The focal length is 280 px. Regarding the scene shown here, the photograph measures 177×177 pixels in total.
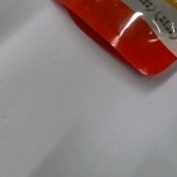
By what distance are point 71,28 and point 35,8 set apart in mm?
29

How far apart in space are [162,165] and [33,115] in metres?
0.07

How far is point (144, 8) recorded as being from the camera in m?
0.15

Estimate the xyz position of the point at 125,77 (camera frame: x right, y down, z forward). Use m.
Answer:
(0.020, -0.006, 0.146)

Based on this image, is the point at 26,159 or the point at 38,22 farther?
the point at 38,22

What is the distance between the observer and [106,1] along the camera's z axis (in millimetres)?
152

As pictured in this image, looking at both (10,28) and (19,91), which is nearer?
(19,91)

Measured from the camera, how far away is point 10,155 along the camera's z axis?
12.8 cm

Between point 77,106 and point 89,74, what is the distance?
20 millimetres

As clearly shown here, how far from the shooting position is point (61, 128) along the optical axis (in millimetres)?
134

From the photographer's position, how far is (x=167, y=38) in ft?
0.47

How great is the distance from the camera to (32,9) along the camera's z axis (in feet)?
0.58

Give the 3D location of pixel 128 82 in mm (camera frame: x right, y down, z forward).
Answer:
(21, -3, 144)

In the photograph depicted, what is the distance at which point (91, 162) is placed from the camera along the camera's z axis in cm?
12.4

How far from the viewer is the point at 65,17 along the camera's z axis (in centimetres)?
17.1

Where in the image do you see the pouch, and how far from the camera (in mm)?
(162, 7), 147 mm

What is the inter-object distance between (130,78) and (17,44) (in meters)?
0.07
